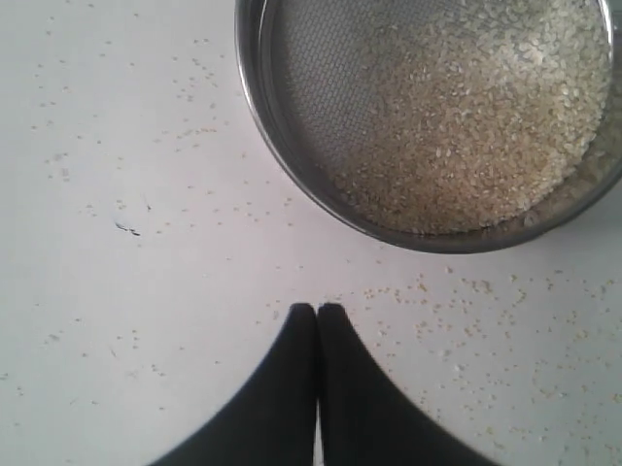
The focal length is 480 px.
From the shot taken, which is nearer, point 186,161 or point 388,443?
point 388,443

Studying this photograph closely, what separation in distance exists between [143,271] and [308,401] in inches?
8.26

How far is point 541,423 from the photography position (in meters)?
0.281

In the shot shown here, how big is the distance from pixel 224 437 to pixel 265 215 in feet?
0.678

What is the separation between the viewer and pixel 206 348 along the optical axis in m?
0.270

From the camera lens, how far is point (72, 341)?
266 mm

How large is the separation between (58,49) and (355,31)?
16.0 centimetres

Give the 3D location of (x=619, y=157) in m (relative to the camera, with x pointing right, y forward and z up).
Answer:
(0.162, 0.253, 0.028)

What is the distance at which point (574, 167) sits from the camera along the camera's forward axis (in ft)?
0.854

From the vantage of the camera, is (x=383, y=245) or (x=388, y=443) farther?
(x=383, y=245)

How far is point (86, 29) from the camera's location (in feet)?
0.854

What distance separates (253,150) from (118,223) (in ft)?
0.277

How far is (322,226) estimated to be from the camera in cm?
27.1

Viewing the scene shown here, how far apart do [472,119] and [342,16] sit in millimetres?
90

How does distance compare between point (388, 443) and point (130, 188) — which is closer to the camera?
point (388, 443)

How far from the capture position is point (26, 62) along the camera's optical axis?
260mm

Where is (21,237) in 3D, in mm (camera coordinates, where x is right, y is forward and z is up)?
(-157, 263, -14)

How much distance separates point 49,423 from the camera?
0.267 m

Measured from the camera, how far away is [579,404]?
28.2 centimetres

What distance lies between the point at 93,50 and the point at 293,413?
0.820 feet

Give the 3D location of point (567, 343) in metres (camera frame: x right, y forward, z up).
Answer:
(0.149, 0.280, -0.076)
